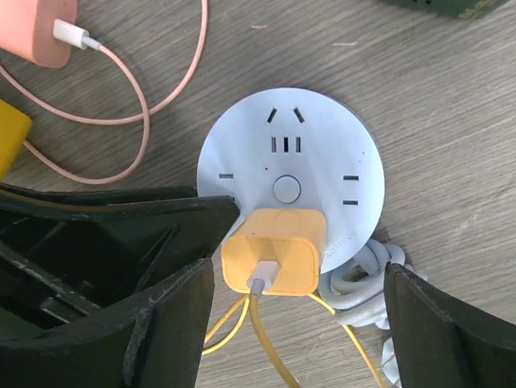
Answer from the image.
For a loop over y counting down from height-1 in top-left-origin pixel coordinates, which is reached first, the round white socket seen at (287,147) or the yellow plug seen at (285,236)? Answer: the yellow plug
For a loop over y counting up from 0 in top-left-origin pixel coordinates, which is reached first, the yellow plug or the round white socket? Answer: the round white socket
